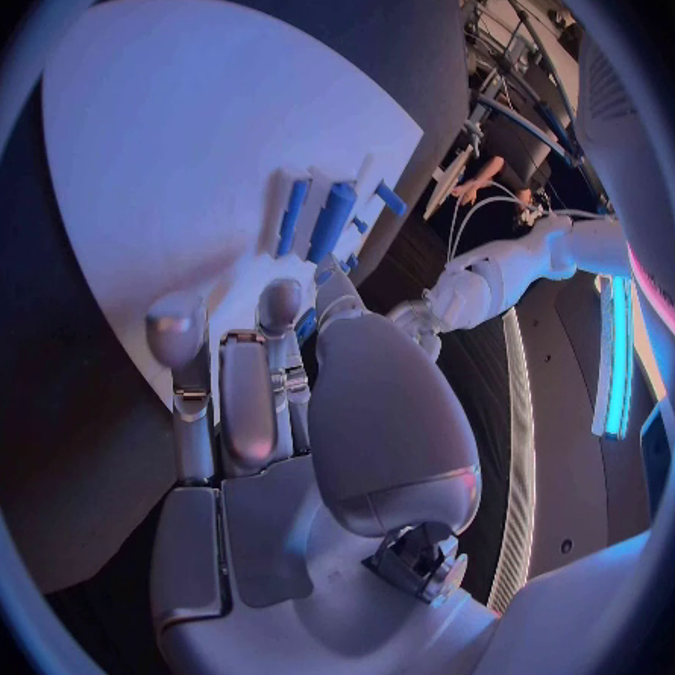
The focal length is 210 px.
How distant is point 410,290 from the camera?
143.0cm

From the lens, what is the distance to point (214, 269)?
0.111 metres

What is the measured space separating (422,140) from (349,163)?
22.7cm

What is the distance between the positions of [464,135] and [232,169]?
171.7cm

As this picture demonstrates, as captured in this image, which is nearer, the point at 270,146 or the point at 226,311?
the point at 270,146

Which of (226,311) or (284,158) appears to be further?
(226,311)

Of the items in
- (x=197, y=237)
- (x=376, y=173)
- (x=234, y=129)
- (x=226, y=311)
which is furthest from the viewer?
(x=376, y=173)

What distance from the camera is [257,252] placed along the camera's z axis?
13.9 cm

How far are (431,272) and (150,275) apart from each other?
1937 millimetres

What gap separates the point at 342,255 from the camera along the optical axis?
296 millimetres

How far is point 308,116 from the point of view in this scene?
92mm

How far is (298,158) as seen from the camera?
4.32 inches

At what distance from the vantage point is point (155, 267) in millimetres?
72

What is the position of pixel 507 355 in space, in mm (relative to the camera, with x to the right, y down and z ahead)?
(2239, 197, 2156)

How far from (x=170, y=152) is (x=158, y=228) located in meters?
0.028

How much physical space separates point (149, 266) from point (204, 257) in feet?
0.109

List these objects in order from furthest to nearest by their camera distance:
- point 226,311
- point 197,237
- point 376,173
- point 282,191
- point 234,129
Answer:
point 376,173
point 226,311
point 282,191
point 197,237
point 234,129

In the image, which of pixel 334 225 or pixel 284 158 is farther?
pixel 334 225

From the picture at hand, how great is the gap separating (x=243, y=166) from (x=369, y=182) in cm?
17.3

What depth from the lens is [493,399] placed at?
1.556m

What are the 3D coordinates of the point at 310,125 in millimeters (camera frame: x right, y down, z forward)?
(-15, -104, 97)

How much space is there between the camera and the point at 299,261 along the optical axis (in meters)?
0.210

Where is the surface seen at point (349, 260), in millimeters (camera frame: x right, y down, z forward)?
(21, -104, 334)
